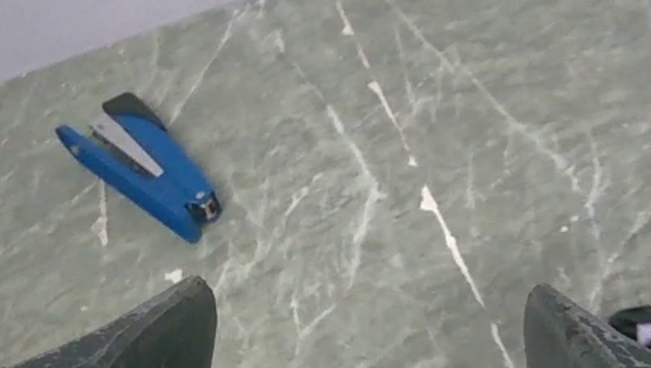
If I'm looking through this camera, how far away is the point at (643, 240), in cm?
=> 40.9 centimeters
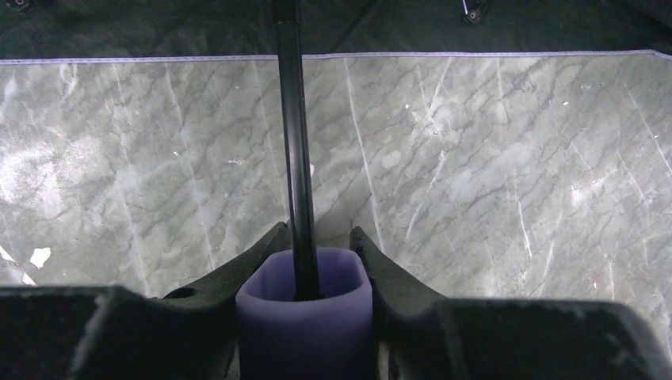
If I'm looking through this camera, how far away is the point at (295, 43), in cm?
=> 9.7 centimeters
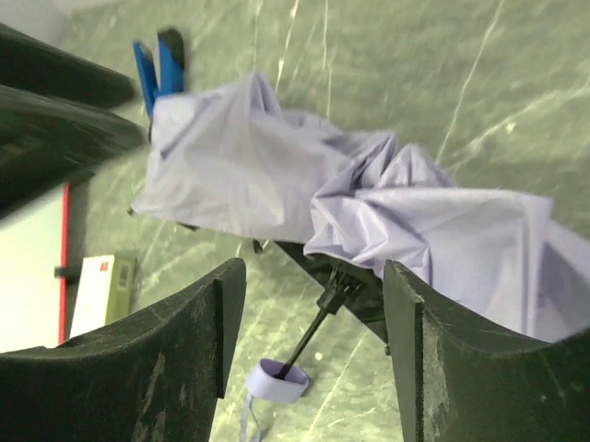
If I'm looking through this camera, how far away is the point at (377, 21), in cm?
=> 43.2 centimeters
